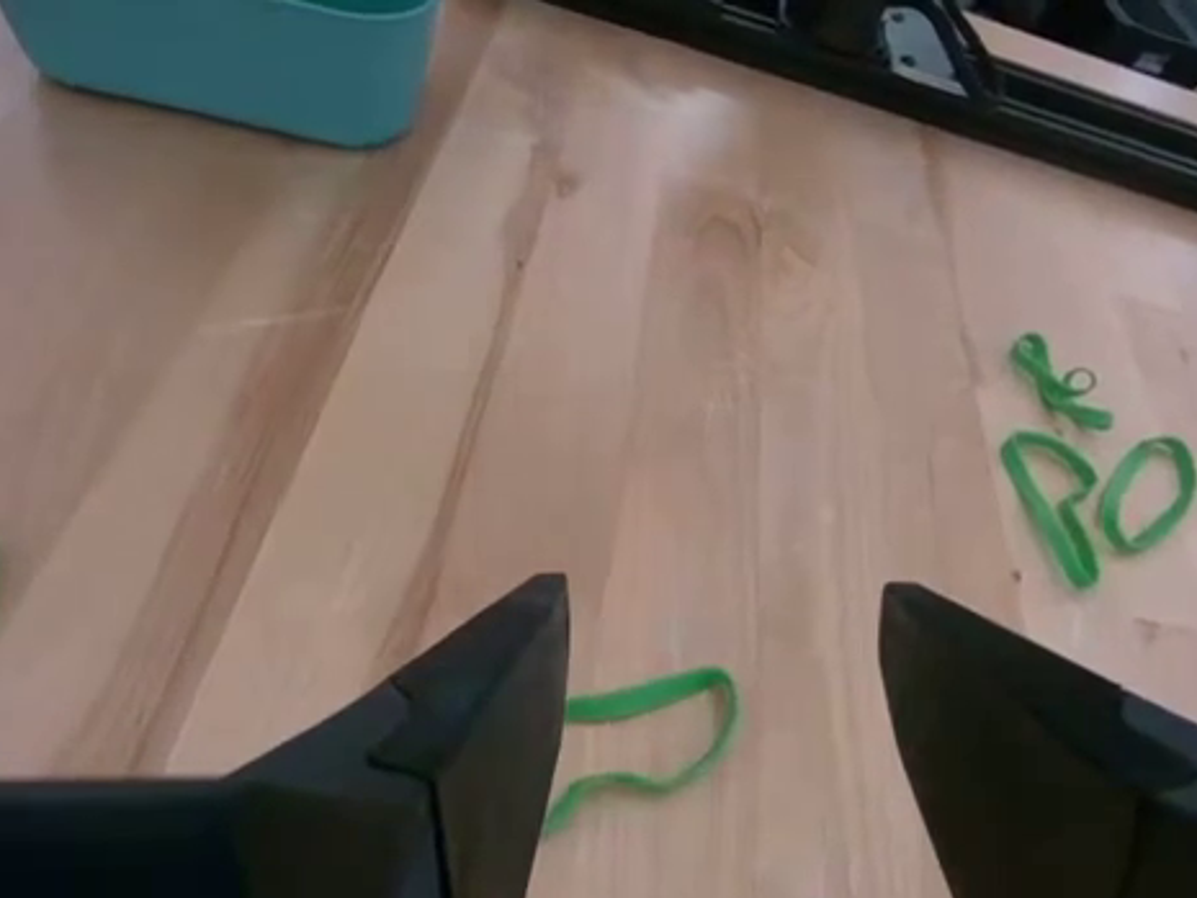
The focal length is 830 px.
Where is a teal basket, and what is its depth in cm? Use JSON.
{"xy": [305, 68], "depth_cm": 28.9}
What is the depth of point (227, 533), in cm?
22.0
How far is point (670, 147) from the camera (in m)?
0.389
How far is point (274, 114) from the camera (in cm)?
30.5
